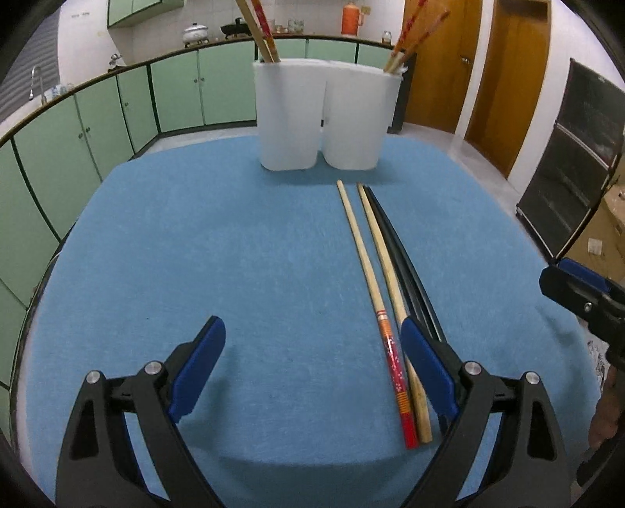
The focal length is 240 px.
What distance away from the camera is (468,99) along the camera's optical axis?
5.981 ft

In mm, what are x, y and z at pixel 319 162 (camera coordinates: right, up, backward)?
(7, 112, -272)

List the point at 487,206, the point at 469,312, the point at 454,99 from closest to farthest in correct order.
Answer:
the point at 469,312 → the point at 487,206 → the point at 454,99

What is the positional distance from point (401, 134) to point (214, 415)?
223.9 cm

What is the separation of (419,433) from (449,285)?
112 mm

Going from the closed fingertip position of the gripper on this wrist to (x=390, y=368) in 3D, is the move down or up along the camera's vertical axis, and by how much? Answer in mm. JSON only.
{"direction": "down", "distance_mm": 29}

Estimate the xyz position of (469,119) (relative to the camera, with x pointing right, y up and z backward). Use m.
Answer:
(1.744, 1.536, -1.945)

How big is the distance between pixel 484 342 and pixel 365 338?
92 millimetres

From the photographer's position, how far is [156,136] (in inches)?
62.27

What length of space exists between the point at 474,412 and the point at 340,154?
26.2 cm

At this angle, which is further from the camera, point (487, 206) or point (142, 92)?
point (142, 92)

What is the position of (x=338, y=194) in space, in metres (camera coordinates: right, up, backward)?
(0.024, 0.060, -0.228)

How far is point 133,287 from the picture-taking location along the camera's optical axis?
14.5 centimetres

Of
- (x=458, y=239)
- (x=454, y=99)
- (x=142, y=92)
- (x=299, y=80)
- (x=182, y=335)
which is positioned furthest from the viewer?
(x=454, y=99)

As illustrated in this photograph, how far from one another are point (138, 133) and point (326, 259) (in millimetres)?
2031

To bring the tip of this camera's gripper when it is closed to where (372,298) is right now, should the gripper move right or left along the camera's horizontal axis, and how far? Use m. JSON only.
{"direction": "right", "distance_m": 0.038}

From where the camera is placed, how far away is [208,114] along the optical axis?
158.8 centimetres

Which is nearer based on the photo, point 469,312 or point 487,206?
point 469,312

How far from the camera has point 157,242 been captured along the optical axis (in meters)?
0.175

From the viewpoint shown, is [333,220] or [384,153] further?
[384,153]

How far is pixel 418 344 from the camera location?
3.55 inches

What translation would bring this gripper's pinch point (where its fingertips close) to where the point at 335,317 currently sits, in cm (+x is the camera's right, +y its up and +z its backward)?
(1.4, -0.2, -1.3)

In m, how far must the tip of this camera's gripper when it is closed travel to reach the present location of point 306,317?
0.013

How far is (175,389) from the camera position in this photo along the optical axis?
0.198ft

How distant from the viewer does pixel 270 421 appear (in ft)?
0.330

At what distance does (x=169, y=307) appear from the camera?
138 mm

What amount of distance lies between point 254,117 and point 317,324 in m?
1.981
